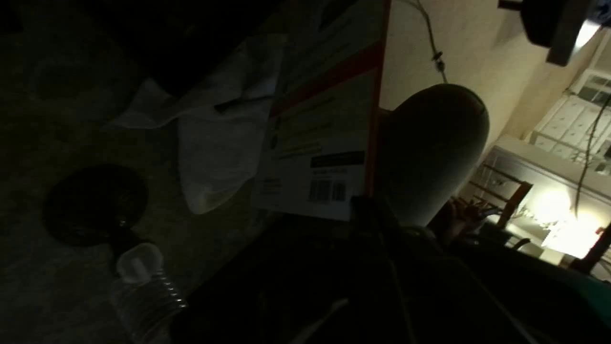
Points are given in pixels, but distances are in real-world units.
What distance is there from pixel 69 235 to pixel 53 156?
87 millimetres

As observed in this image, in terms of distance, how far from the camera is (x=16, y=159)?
281 mm

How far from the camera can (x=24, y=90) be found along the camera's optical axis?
0.859 ft

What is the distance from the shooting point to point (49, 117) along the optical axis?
28.2 cm

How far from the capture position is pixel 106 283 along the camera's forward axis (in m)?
0.402

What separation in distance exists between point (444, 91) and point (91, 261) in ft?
2.346

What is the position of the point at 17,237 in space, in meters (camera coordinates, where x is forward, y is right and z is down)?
(0.309, -0.256, 0.056)

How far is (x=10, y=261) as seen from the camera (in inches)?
12.41

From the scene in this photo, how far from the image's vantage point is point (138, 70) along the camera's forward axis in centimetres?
31.1

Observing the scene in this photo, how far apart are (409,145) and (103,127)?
546 millimetres

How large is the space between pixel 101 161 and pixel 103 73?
0.276 ft

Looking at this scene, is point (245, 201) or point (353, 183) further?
point (245, 201)

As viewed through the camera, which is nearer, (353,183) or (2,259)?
(353,183)

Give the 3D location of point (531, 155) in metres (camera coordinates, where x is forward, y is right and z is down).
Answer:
(2.725, 1.732, -0.149)

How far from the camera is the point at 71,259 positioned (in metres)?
0.357

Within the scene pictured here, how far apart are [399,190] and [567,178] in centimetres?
253.8

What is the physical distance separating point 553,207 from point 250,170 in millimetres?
3074

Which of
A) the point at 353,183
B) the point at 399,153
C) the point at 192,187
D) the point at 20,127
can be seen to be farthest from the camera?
the point at 399,153

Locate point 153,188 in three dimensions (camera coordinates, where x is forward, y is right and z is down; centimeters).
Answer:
(38.5, -17.0, 1.6)

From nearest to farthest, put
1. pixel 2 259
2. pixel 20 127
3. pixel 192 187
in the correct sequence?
1. pixel 20 127
2. pixel 2 259
3. pixel 192 187

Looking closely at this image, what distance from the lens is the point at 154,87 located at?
0.314 metres

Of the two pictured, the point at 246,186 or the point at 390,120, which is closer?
the point at 246,186

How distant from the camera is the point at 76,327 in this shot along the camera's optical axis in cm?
40.2
